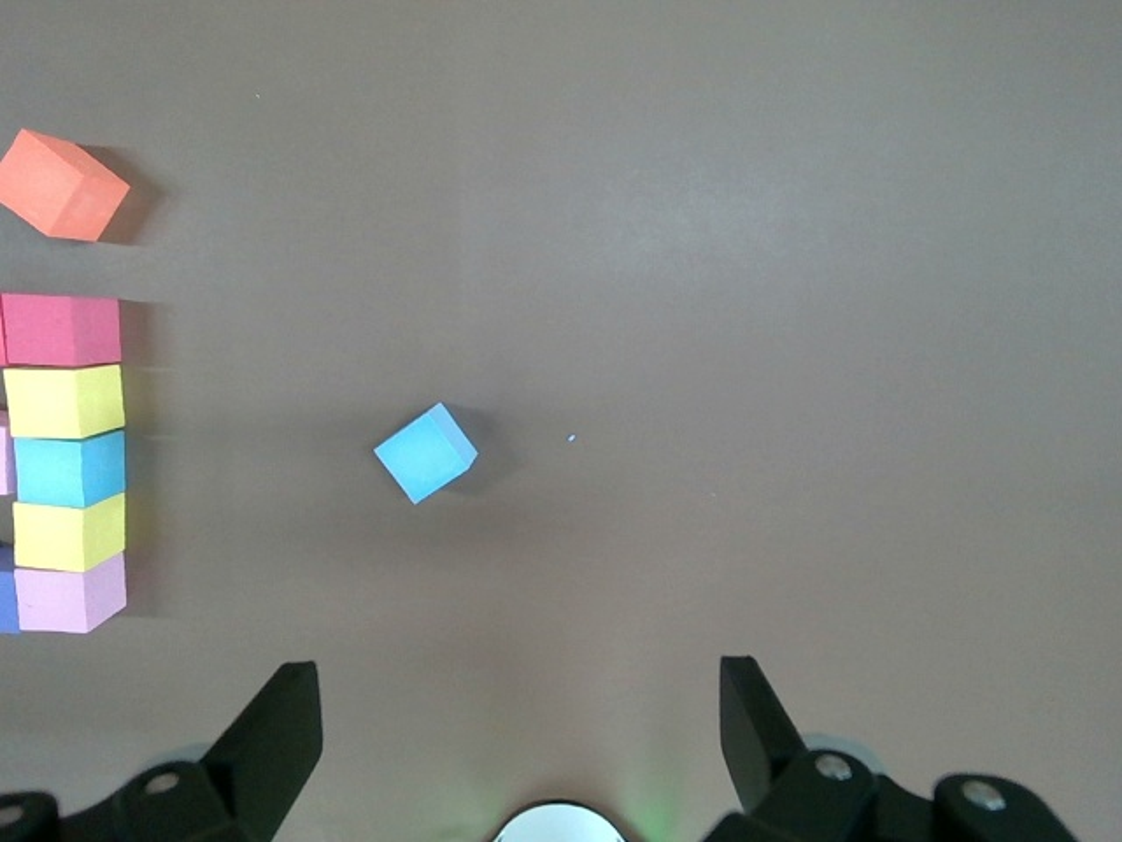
If a sideways scanning beam hits the yellow block at pixel (56, 535) after the blue block at pixel (430, 451), is it travelling toward the right or left? Answer: Left
In the horizontal range covered by the blue block at pixel (430, 451) and the yellow block at pixel (56, 535), is the yellow block at pixel (56, 535) at the left or right end? Answer: Left
